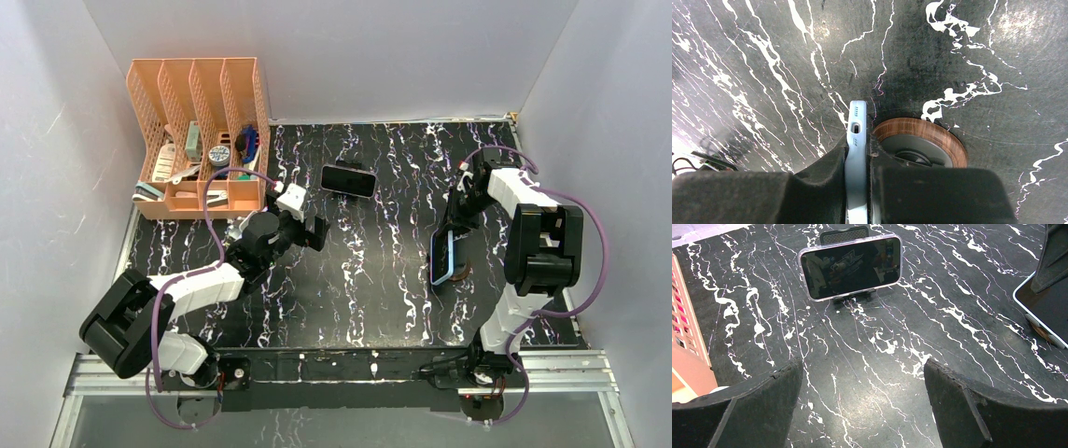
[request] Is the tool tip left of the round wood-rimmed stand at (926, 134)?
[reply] Yes
